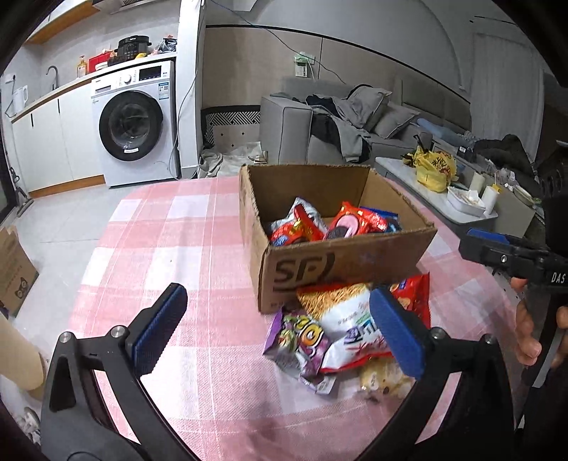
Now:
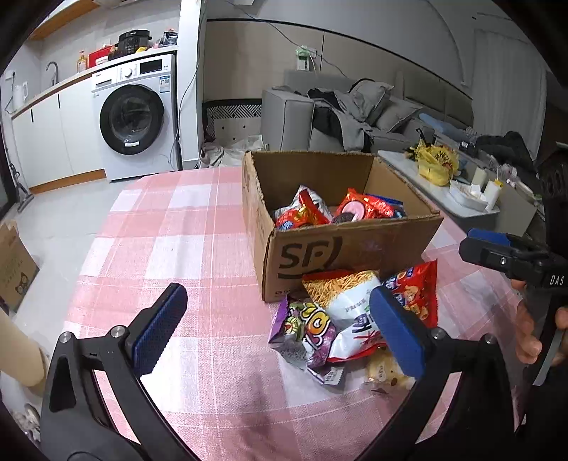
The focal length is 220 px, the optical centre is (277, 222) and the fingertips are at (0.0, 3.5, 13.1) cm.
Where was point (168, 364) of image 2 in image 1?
[167, 372]
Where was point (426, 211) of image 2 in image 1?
[420, 223]
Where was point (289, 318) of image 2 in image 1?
[283, 330]
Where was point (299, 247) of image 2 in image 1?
[293, 263]
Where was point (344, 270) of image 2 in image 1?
[337, 283]
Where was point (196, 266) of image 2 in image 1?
[194, 277]
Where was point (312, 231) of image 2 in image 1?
[305, 247]
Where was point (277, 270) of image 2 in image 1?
[271, 284]
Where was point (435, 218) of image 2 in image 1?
[428, 231]
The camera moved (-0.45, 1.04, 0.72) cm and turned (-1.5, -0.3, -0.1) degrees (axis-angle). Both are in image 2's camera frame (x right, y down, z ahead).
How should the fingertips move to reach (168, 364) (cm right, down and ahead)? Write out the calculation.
In image 1: (167, 372)
Lens distortion: too large to triangulate
Depth by eye ≈ 17.3 cm
Right of the camera ≈ -11.4 cm
Down from the camera ≈ 14.8 cm
Offset = (right, down, depth) - fingertips = (-11.4, 14.8, 17.3) - (0.0, 3.5, 13.1) = (-11.4, 11.3, 4.2) cm
Between the fingers? no
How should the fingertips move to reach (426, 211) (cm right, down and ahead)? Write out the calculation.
In image 1: (420, 223)
Lens distortion: too large to triangulate
Depth by eye ≈ 27.3 cm
Right of the camera ≈ 22.3 cm
Down from the camera ≈ -1.7 cm
Offset = (right, down, depth) - fingertips = (22.3, -1.7, 27.3) - (0.0, 3.5, 13.1) = (22.3, -5.2, 14.2) cm
Between the fingers? no
